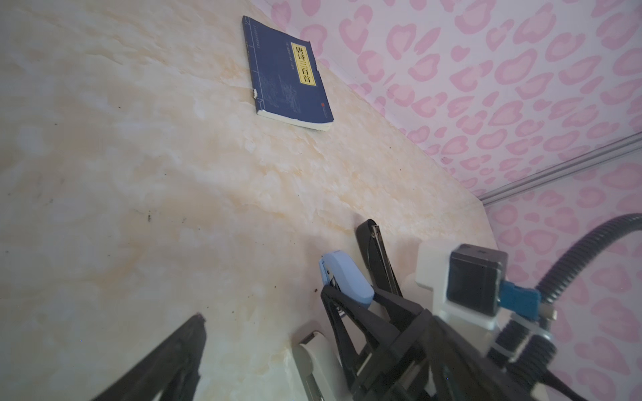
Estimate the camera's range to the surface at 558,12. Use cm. around 41.8 centimeters
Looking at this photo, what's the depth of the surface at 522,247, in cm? around 71.1 centimeters
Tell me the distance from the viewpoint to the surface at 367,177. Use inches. around 16.7 inches
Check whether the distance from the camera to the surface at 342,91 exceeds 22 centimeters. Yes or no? yes
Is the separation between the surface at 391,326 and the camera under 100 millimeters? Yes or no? no
